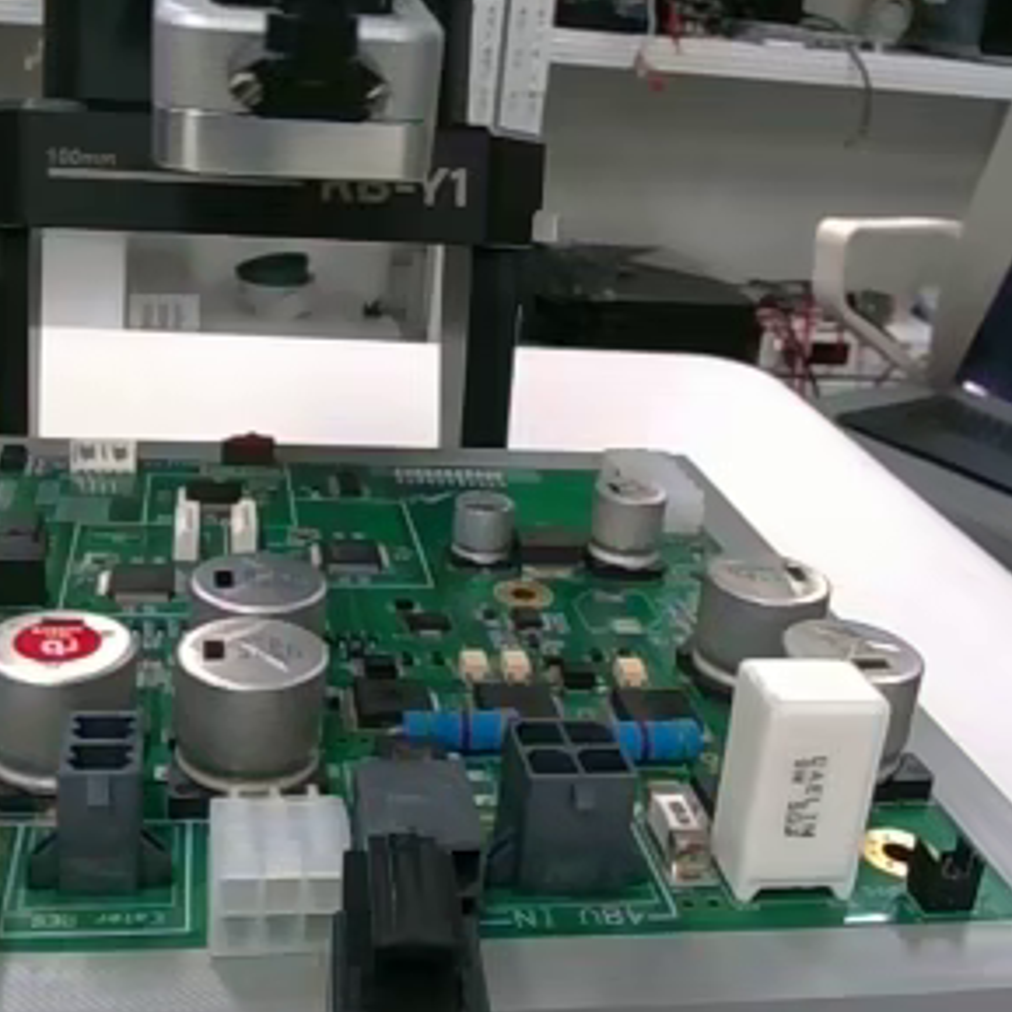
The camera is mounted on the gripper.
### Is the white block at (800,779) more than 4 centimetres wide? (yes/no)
no

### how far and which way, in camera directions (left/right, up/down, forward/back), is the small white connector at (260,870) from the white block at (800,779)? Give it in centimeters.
5.7 to the left, 0.7 down and 0.8 back

